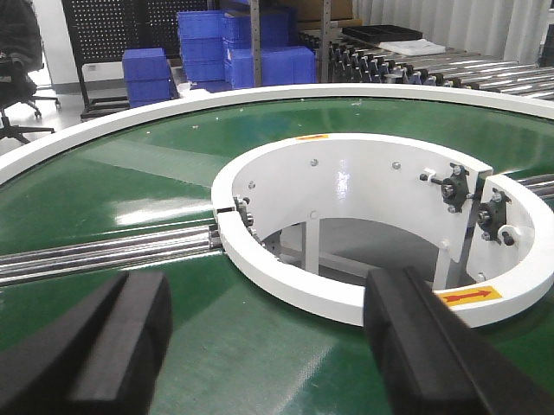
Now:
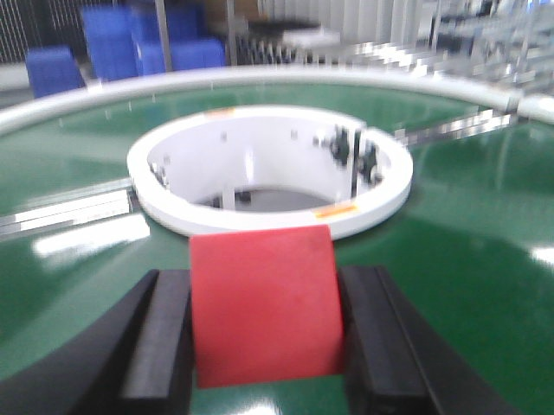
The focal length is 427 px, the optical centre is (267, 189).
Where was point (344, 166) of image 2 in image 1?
[457, 209]
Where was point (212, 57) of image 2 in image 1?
[303, 65]
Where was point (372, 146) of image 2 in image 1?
[503, 195]
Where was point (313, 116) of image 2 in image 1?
[423, 147]
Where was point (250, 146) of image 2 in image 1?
[343, 174]
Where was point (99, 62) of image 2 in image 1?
[190, 63]
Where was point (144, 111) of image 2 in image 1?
[230, 125]
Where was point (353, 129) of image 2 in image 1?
[476, 170]
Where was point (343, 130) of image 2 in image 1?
[462, 170]
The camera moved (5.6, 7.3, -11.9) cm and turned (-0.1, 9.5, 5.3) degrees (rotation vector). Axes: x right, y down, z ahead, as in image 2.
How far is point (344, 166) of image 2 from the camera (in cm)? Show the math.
Same point in image 1: (457, 209)
Lens distortion: small
Corrected for the turn = (457, 209) rotated by (0.1, -9.5, -5.3) degrees = (378, 194)
Disparity in x = 378 − 344 = 34 px
Pixels from centre = 378 − 267 = 111 px
Depth = (focal length × move right − pixels from centre × move ahead) / disparity = (427 × 5.6 − 111 × (-11.9)) / 34 = (2391.2 − (-1320.9)) / 34 = 3712.1 / 34 = 109.2 cm
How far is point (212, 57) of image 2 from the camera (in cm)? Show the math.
Same point in image 1: (303, 65)
Lens distortion: small
Corrected for the turn = (303, 65) rotated by (0.1, -9.5, -5.3) degrees = (220, 64)
Disparity in x = 220 − 212 = 8 px, too small to triangulate
Estimated depth ≈ 248.6 cm
